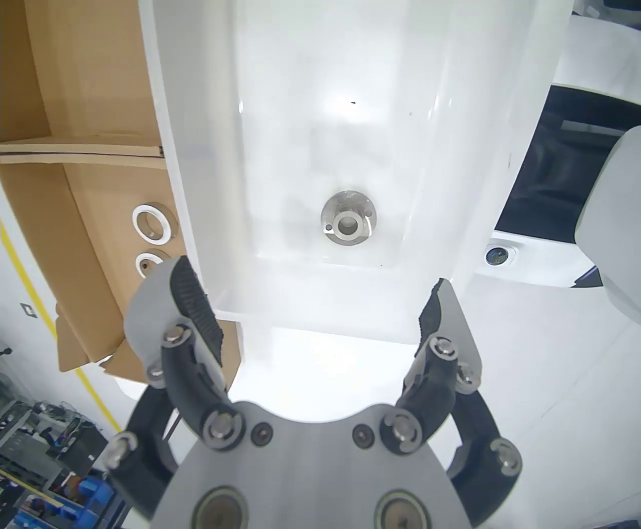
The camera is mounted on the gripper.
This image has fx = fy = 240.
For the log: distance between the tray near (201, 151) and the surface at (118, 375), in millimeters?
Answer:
They're about 372 millimeters apart.
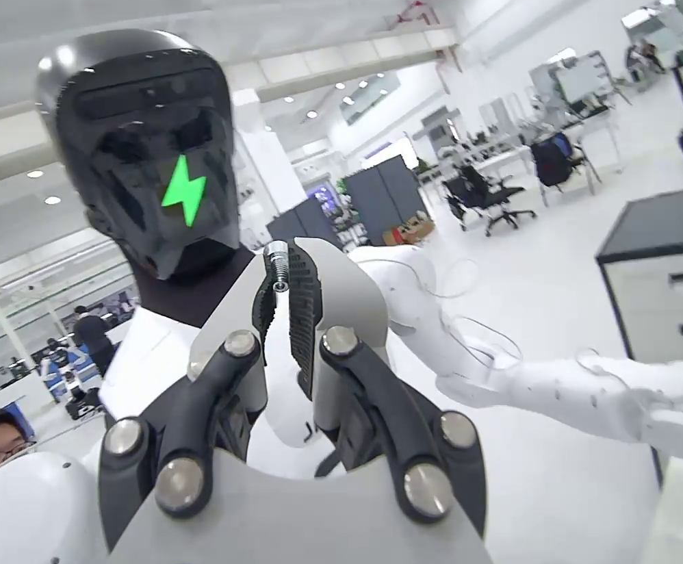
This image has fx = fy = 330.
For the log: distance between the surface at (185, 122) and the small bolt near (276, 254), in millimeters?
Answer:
They're about 221 millimeters apart.
